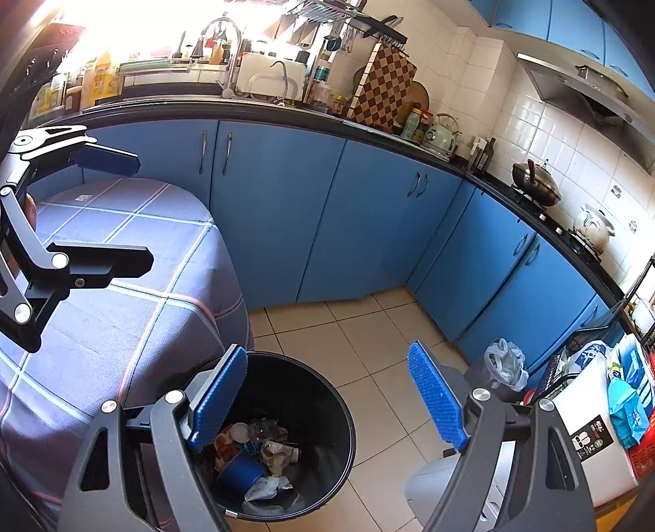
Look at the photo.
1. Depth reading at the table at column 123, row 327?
Around 19.9 centimeters.
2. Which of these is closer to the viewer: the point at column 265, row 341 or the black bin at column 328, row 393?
The black bin at column 328, row 393.
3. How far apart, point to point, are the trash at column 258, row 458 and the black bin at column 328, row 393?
Around 21.6 centimeters.
